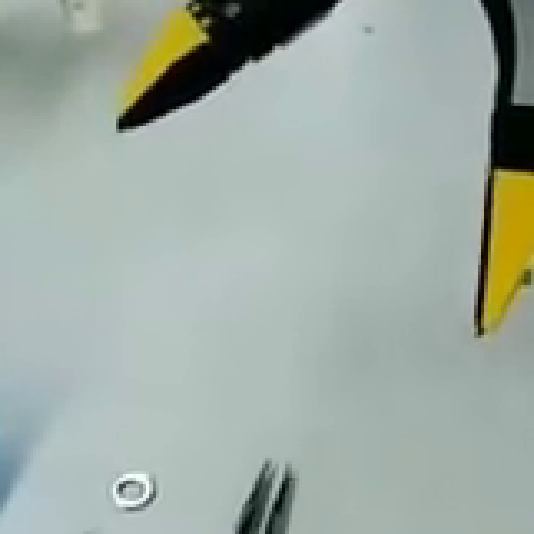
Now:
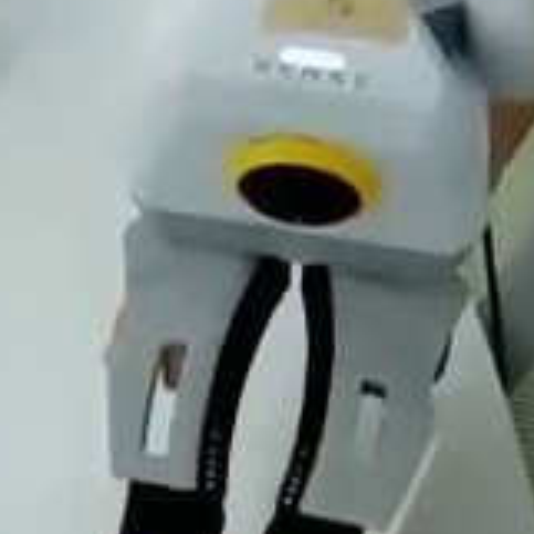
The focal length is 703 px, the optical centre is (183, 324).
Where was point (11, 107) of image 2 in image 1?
hidden
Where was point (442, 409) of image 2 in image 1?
[524, 346]
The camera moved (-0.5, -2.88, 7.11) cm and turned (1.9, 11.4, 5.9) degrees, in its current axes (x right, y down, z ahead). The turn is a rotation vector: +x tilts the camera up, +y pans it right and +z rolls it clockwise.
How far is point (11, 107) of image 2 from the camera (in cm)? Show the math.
Match in image 1: hidden, so can't triangulate
Depth ≈ 59.4 cm
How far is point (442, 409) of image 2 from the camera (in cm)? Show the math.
Match in image 1: (524, 346)
Lens distortion: too large to triangulate
Depth ≈ 29.1 cm
